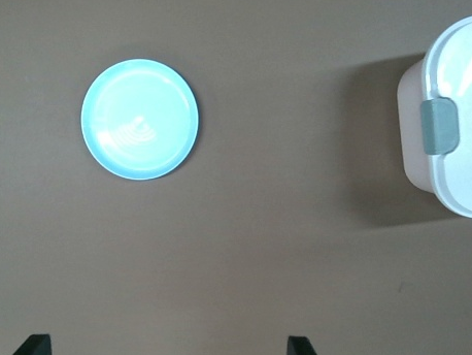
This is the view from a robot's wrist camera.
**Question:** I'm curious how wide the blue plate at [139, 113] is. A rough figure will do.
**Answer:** 19 cm

